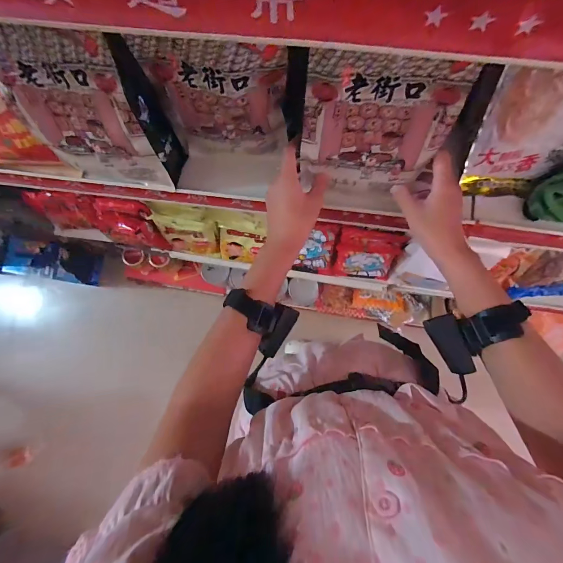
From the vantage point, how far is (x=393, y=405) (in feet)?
1.026

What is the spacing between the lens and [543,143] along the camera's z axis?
0.436 m

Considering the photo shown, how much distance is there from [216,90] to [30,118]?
0.808 feet

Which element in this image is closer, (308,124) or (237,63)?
(237,63)

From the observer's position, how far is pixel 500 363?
1.101ft

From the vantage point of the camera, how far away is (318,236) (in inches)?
27.97

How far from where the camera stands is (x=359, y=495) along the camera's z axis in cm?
19.6

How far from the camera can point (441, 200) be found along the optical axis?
0.393m

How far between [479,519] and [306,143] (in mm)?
377

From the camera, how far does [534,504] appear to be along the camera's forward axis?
0.192 meters

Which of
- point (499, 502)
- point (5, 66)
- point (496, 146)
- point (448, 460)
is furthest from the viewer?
point (496, 146)

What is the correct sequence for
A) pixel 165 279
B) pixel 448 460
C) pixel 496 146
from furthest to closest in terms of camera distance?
pixel 165 279 > pixel 496 146 > pixel 448 460

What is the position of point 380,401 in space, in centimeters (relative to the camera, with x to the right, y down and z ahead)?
(10.2, 12.3, 32.2)

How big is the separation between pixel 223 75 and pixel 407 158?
235 millimetres

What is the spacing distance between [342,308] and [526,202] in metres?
0.762

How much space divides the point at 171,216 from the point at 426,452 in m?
0.652

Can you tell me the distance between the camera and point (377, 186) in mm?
446

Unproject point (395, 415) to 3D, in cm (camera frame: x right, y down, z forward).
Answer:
(10.6, 12.4, 29.2)

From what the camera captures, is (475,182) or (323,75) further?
(475,182)

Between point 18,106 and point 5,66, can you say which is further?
point 18,106

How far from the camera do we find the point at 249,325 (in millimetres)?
363

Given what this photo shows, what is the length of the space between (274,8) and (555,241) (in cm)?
50.3

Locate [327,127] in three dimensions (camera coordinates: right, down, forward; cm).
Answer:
(5.3, -17.8, 36.1)
